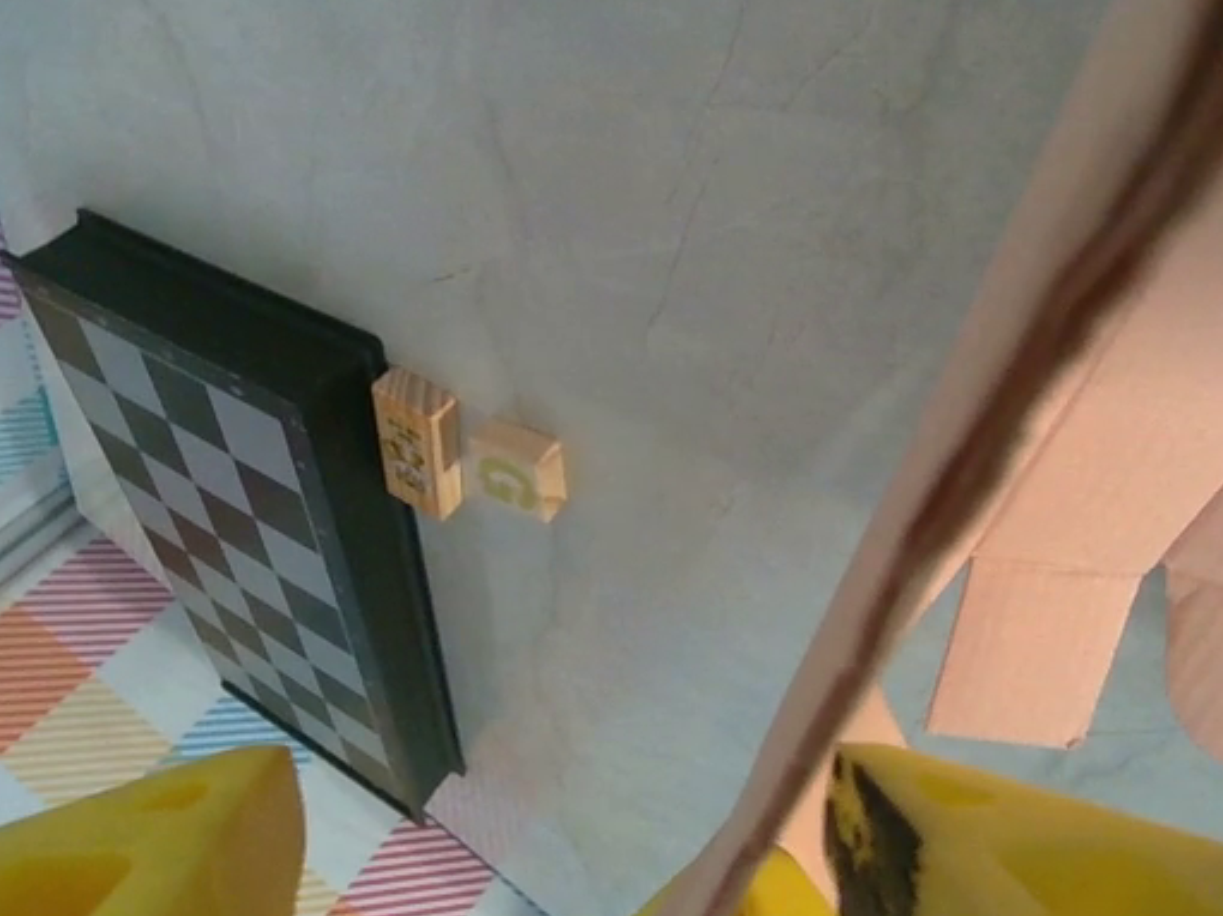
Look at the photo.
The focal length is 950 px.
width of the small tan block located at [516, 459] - 35 mm
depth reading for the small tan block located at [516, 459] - 321 mm
